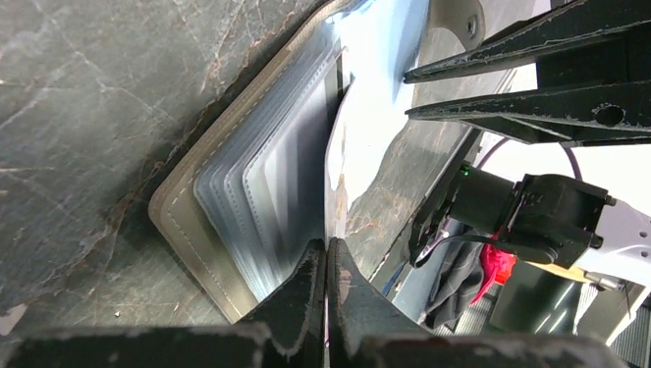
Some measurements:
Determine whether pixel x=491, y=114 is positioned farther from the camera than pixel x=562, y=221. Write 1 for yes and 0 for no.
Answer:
0
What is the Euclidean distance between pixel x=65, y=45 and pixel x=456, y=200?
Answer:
42.7 centimeters
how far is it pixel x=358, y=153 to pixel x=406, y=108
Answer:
5.5 centimeters
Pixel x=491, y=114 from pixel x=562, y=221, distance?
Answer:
26.3 centimeters
